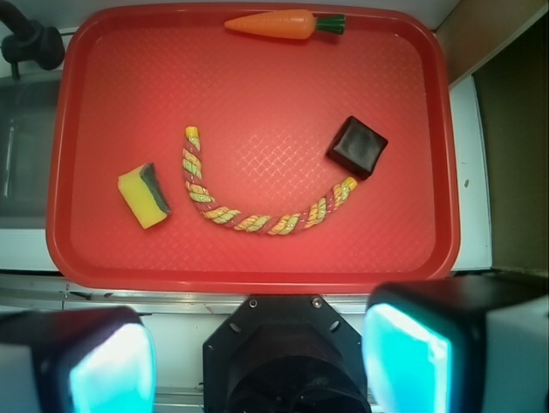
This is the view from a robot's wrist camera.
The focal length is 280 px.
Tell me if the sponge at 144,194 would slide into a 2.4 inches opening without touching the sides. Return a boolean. True
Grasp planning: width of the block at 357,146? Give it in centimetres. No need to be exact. 5 centimetres or so.
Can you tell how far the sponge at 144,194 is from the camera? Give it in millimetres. I'd say 253 millimetres.
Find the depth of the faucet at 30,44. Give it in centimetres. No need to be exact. Looks like 28 centimetres.
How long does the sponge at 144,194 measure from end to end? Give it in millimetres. 53 millimetres end to end.
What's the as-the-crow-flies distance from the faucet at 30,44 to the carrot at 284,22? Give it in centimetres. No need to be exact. 28 centimetres or so.
